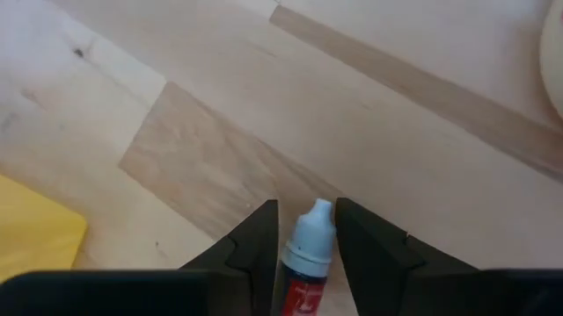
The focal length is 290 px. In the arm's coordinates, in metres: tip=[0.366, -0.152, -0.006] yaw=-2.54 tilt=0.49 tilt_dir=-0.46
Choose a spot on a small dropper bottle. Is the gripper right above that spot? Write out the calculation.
Small dropper bottle: at (310, 250)
Where the gripper would land: (309, 210)
Error right in the picture ≈ 0.002 m
Error up in the picture ≈ -0.013 m
Picture right, in the arm's axes = (cos(yaw), sin(yaw)) = (cos(-2.54), sin(-2.54)) = (-0.824, -0.566)
Picture up, in the arm's axes = (-sin(yaw), cos(yaw)) = (0.566, -0.824)
Move = error right · picture right + error up · picture up = 0.002 · (-0.824, -0.566) + (-0.013) · (0.566, -0.824) = (-0.009, 0.010) m
New position = tip + move = (0.366, -0.152) + (-0.009, 0.010) = (0.357, -0.142) m
Distance to move = √((-0.009)² + 0.010²) = 0.013 m
Lined up (within 0.02 m)? 0.013 < 0.02, so yes
